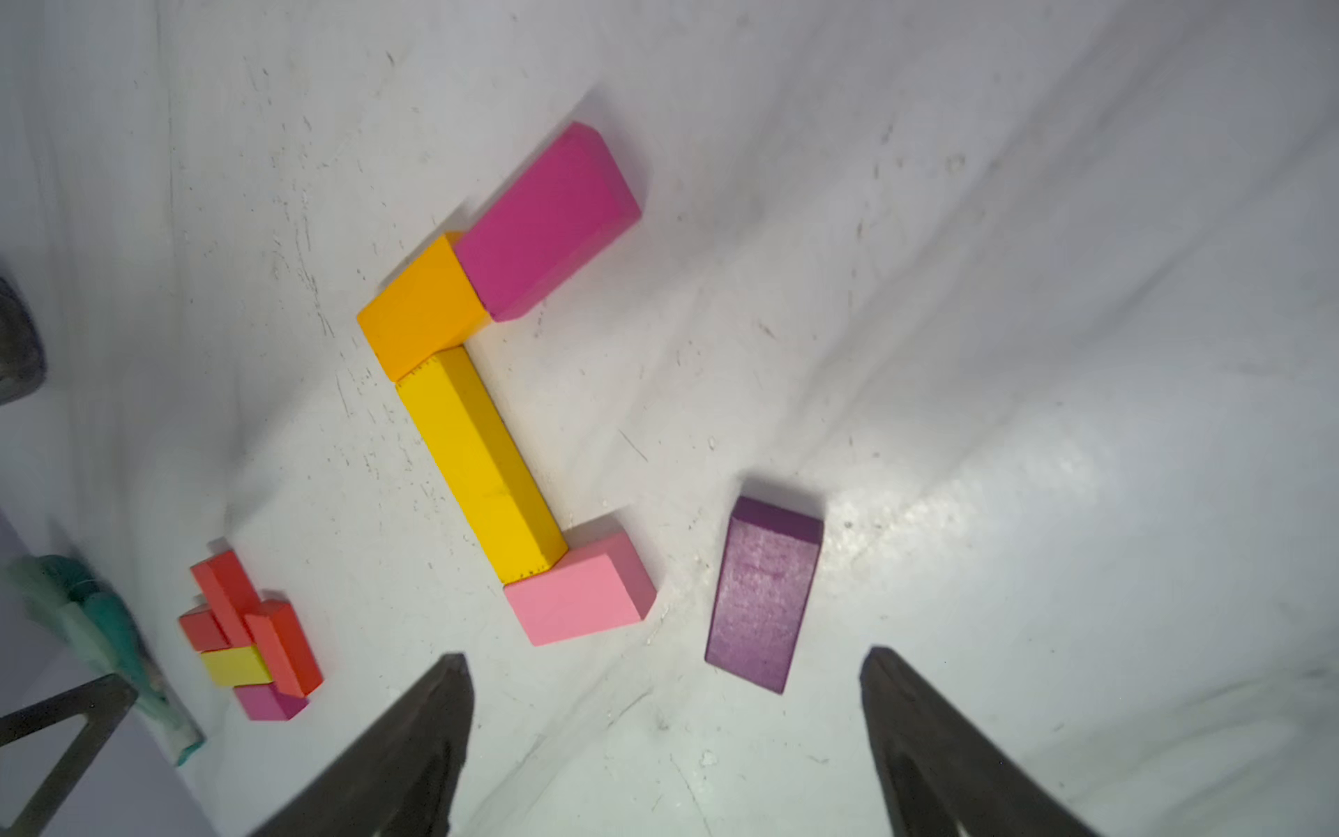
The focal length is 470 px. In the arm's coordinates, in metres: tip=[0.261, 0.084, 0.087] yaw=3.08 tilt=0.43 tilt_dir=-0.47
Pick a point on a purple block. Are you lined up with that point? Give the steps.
Purple block: pixel (774, 538)
Going straight down, the gripper lands at: (740, 524)
Offset right in the image ≈ 0.011 m
Offset up in the image ≈ -0.002 m
Image right, in the arm's axes = (cos(yaw), sin(yaw)) = (cos(3.08), sin(3.08)) = (-0.998, 0.062)
Image up, in the arm's axes = (-sin(yaw), cos(yaw)) = (-0.062, -0.998)
Move = offset right × image right + offset up × image up = 0.011 × (-0.998, 0.062) + (-0.002) × (-0.062, -0.998) = (-0.011, 0.003) m
Target = tip + move = (0.261, 0.084) + (-0.011, 0.003) = (0.250, 0.087) m
Distance to move = √((-0.011)² + 0.003²) = 0.011 m
Lined up (within 0.02 m)? 0.011 < 0.02, so yes
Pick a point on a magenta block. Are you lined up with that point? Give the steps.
Magenta block: pixel (565, 210)
Going straight down, the gripper lands at: (740, 524)
Offset right in the image ≈ -0.057 m
Offset up in the image ≈ 0.089 m
Image right, in the arm's axes = (cos(yaw), sin(yaw)) = (cos(3.08), sin(3.08)) = (-0.998, 0.062)
Image up, in the arm's axes = (-sin(yaw), cos(yaw)) = (-0.062, -0.998)
Move = offset right × image right + offset up × image up = -0.057 × (-0.998, 0.062) + 0.089 × (-0.062, -0.998) = (0.051, -0.092) m
Target = tip + move = (0.261, 0.084) + (0.051, -0.092) = (0.312, -0.008) m
Distance to move = √(0.051² + (-0.092)²) = 0.105 m
Lined up (within 0.02 m)? 0.105 ≥ 0.02, so no
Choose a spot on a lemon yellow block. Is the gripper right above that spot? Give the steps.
Lemon yellow block: pixel (443, 393)
Going straight down, the gripper lands at: (740, 524)
Offset right in the image ≈ -0.116 m
Offset up in the image ≈ 0.029 m
Image right, in the arm's axes = (cos(yaw), sin(yaw)) = (cos(3.08), sin(3.08)) = (-0.998, 0.062)
Image up, in the arm's axes = (-sin(yaw), cos(yaw)) = (-0.062, -0.998)
Move = offset right × image right + offset up × image up = -0.116 × (-0.998, 0.062) + 0.029 × (-0.062, -0.998) = (0.114, -0.036) m
Target = tip + move = (0.261, 0.084) + (0.114, -0.036) = (0.375, 0.048) m
Distance to move = √(0.114² + (-0.036)²) = 0.120 m
Lined up (within 0.02 m)? 0.120 ≥ 0.02, so no
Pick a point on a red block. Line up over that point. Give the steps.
Red block: pixel (281, 640)
Going straight down, the gripper lands at: (740, 524)
Offset right in the image ≈ -0.292 m
Offset up in the image ≈ -0.145 m
Image right, in the arm's axes = (cos(yaw), sin(yaw)) = (cos(3.08), sin(3.08)) = (-0.998, 0.062)
Image up, in the arm's axes = (-sin(yaw), cos(yaw)) = (-0.062, -0.998)
Move = offset right × image right + offset up × image up = -0.292 × (-0.998, 0.062) + (-0.145) × (-0.062, -0.998) = (0.300, 0.127) m
Target = tip + move = (0.261, 0.084) + (0.300, 0.127) = (0.561, 0.211) m
Distance to move = √(0.300² + 0.127²) = 0.326 m
Lined up to begin with (within 0.02 m)? 0.326 ≥ 0.02, so no
